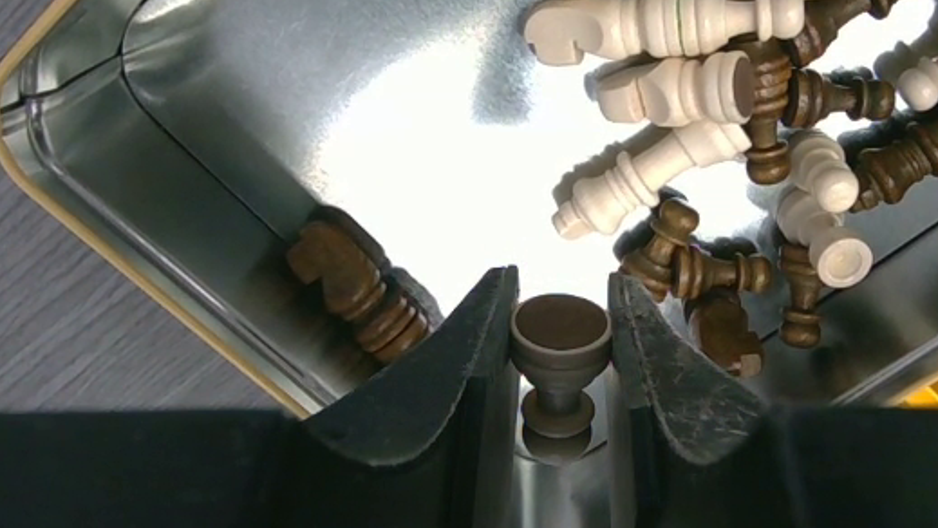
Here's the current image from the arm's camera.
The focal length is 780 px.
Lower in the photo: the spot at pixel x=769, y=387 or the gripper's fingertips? the spot at pixel x=769, y=387
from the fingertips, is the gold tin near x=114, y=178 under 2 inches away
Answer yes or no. no
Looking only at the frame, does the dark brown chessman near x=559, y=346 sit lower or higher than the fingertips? lower
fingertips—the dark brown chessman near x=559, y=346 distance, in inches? roughly 1.3 inches
